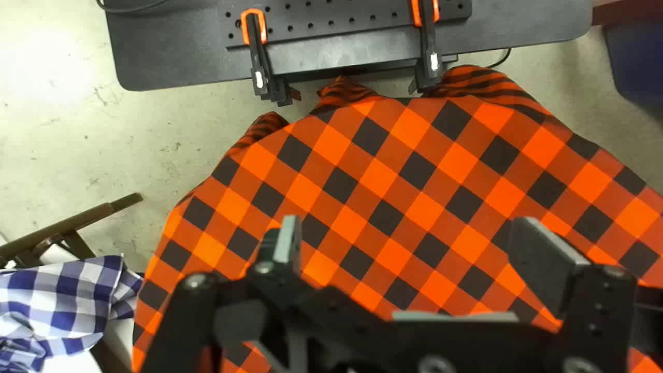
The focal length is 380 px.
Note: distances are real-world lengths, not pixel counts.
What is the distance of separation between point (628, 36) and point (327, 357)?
1.371 m

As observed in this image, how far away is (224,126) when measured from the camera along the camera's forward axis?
1.387 metres

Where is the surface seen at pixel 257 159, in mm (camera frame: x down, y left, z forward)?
(-42, 111, 556)

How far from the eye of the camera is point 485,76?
74.5 cm

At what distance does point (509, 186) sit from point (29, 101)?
1.705 meters

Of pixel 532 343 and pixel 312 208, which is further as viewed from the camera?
pixel 312 208

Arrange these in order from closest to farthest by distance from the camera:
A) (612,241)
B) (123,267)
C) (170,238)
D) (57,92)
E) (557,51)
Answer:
(612,241), (170,238), (123,267), (557,51), (57,92)

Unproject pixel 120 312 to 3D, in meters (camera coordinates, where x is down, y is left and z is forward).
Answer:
(0.332, 0.561, 1.008)

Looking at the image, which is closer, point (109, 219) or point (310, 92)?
point (310, 92)

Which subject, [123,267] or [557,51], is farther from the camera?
[557,51]

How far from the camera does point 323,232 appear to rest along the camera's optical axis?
56.4 centimetres

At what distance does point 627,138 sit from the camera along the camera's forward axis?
1235mm

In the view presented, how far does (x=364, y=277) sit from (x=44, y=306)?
766mm

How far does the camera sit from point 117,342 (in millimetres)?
1004

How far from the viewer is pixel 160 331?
0.294ft

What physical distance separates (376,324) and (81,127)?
1.689 meters

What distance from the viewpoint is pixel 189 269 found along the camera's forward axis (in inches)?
23.92

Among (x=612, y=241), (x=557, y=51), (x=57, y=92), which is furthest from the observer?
(x=57, y=92)

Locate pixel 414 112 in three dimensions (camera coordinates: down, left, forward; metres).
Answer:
(-0.102, -0.110, 0.515)

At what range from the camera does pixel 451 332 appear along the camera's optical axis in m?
0.093

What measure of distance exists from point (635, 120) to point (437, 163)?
3.596 ft

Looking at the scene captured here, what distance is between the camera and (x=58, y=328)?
0.883m

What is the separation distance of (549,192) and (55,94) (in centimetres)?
165.7
